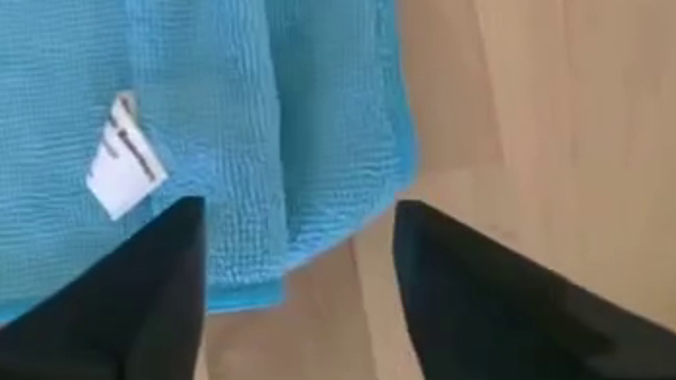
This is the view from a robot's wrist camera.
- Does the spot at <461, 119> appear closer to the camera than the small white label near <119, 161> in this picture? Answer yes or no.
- no
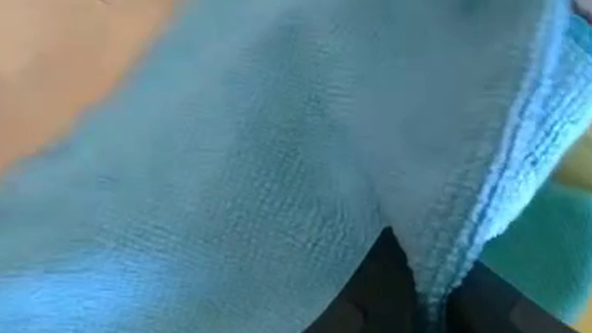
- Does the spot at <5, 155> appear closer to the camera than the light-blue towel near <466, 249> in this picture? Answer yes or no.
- no
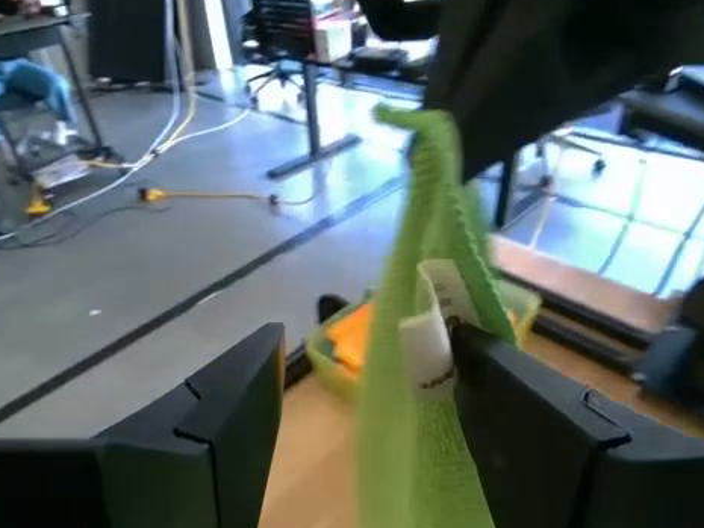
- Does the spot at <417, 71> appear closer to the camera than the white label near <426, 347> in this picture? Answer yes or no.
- no
